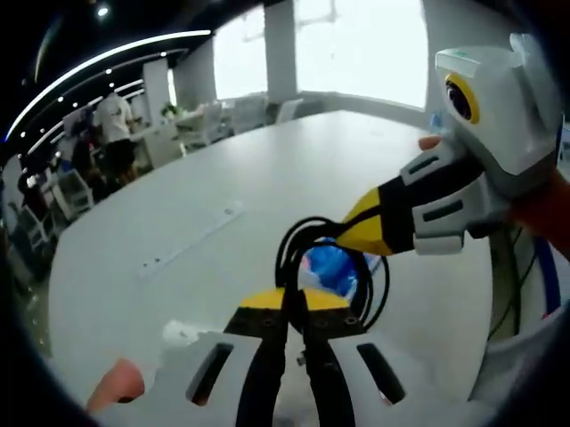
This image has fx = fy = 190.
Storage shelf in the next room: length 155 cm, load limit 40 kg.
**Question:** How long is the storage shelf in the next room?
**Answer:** 155 cm

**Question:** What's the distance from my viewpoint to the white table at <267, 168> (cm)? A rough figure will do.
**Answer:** 60 centimetres.

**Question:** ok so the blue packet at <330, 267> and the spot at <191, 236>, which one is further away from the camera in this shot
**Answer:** The spot at <191, 236>.

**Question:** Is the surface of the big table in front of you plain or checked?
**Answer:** Plain

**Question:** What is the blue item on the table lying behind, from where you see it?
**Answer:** The coiled black cable

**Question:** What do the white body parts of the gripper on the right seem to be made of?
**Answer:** They seem to be made of hard plastic.

